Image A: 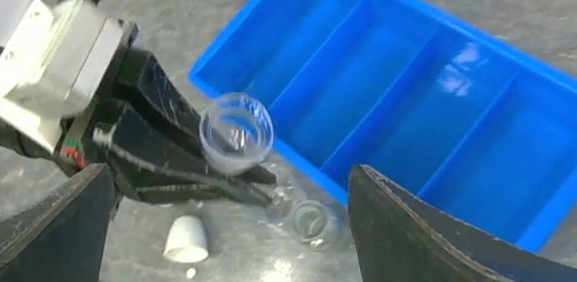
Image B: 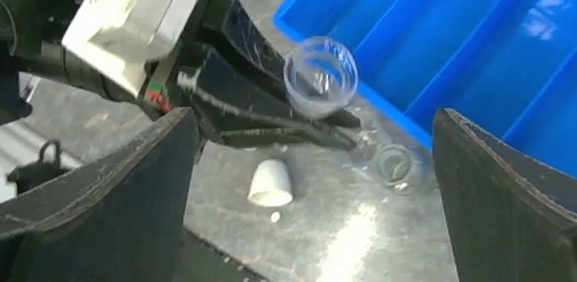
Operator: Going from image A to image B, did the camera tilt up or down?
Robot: Down.
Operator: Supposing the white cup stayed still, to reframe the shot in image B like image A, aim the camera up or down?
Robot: Up.
